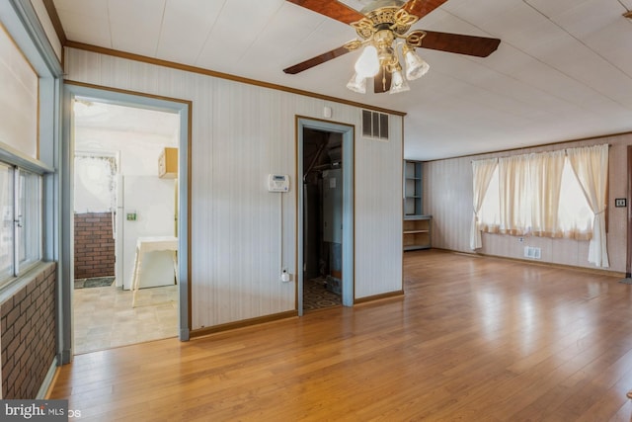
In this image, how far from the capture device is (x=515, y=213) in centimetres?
681

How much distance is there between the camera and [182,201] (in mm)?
2840

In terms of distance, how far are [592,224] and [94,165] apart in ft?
28.8

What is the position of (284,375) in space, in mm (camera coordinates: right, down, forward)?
(-226, 1192, 2279)

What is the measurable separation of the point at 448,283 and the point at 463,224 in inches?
137

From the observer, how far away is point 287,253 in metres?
3.41

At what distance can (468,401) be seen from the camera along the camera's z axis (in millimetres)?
1961

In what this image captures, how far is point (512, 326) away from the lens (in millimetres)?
3207

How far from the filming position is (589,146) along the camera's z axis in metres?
5.71

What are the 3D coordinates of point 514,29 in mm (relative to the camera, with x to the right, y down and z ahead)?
(1389, -1268, 2188)

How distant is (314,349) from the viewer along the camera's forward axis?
106 inches

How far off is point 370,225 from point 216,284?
2017 millimetres

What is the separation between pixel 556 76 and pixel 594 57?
14.9 inches

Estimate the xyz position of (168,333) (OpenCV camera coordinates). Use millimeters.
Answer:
(-1433, 1189, 3043)

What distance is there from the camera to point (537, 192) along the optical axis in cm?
638

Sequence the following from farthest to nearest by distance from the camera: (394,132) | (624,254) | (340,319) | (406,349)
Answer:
1. (624,254)
2. (394,132)
3. (340,319)
4. (406,349)

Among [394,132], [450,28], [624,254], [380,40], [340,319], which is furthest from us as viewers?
[624,254]

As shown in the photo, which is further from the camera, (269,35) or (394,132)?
(394,132)

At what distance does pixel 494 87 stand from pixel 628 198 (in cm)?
413

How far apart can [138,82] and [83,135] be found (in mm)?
2966

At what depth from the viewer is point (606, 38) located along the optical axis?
90.0 inches

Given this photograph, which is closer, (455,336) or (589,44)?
(589,44)
